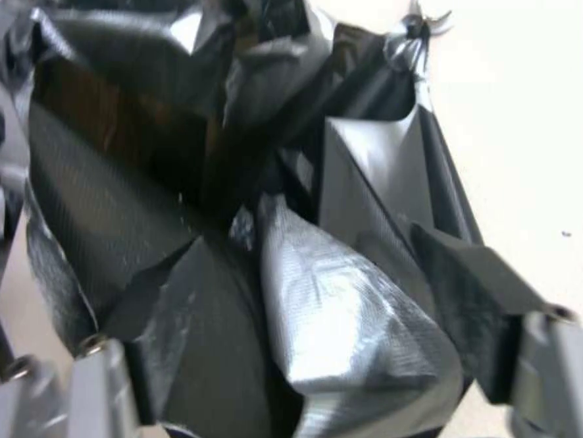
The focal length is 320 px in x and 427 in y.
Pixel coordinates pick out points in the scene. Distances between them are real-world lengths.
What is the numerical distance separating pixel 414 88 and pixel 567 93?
4.31 inches

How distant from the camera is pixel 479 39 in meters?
0.265

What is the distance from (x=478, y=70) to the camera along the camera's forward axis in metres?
0.265

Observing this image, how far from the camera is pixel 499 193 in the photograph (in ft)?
0.844

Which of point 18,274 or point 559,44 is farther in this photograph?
point 18,274

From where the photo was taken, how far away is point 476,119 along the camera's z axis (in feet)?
0.871

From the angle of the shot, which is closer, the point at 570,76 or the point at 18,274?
the point at 570,76

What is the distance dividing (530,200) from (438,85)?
0.326ft

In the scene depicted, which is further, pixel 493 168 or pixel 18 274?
pixel 18 274

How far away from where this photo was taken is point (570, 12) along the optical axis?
237mm

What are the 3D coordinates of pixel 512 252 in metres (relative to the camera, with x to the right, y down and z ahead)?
(0.173, 0.020, 0.254)

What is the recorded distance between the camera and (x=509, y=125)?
0.254 m

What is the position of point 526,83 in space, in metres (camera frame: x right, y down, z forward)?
(0.182, -0.078, 0.249)

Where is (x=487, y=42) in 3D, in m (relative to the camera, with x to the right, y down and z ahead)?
(0.160, -0.108, 0.262)

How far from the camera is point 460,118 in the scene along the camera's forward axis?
0.891 feet

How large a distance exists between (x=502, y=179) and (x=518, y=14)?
97 millimetres

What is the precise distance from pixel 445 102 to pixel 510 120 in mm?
49

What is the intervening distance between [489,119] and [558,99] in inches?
1.74

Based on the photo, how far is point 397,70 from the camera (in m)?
0.224

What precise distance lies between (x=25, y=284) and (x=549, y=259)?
83.6 centimetres

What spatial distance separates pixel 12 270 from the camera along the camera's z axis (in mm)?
662
